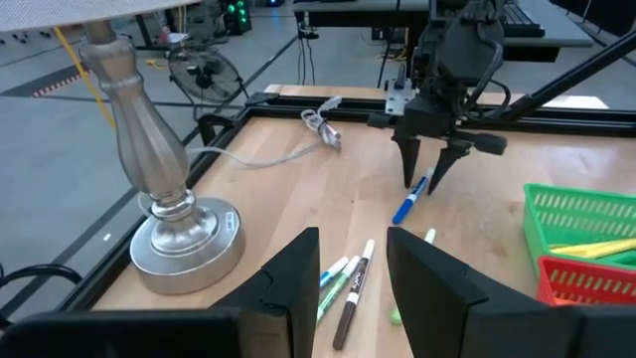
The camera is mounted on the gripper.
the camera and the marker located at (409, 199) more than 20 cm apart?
yes

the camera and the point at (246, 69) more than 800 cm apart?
no

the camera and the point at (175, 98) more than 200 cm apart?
yes

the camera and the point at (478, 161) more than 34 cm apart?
yes

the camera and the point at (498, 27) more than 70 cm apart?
no

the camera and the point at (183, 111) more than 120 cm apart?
yes

